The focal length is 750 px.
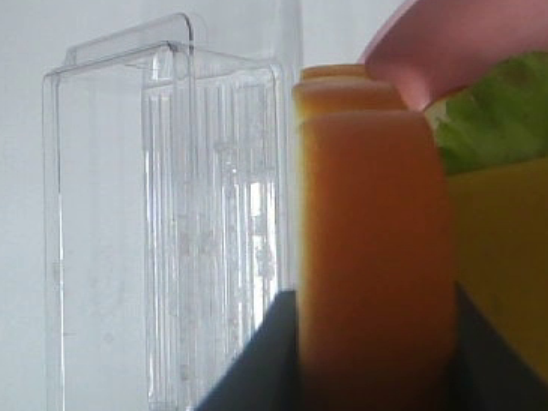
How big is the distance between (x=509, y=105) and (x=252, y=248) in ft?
0.54

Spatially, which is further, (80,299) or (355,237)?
(80,299)

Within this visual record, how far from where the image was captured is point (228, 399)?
0.09m

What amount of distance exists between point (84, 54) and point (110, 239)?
4.32 inches

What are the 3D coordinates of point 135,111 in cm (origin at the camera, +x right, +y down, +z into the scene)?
(-7.5, -5.2, 41.8)

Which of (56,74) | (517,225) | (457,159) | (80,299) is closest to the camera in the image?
(517,225)

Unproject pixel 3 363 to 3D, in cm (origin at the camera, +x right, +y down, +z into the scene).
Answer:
(-20.1, 11.7, 60.6)

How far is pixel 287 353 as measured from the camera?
0.10m

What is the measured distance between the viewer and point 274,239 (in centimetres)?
32.1

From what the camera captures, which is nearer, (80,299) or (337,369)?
(337,369)

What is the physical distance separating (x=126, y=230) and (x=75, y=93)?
8.1 centimetres

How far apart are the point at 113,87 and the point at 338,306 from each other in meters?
0.36

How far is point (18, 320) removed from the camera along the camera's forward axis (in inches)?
22.81

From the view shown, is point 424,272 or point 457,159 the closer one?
point 424,272

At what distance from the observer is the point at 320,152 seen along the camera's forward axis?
9.3cm

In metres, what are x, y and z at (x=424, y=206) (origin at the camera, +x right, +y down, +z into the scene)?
(0.018, 0.000, 0.090)

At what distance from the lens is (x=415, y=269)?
0.291 feet

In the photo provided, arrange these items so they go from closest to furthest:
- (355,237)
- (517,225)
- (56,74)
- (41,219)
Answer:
1. (355,237)
2. (517,225)
3. (56,74)
4. (41,219)

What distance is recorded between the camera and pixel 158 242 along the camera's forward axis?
405 mm

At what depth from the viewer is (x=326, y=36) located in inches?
11.41

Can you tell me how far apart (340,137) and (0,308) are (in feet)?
1.85

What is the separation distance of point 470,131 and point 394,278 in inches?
4.83

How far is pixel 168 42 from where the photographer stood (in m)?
0.28
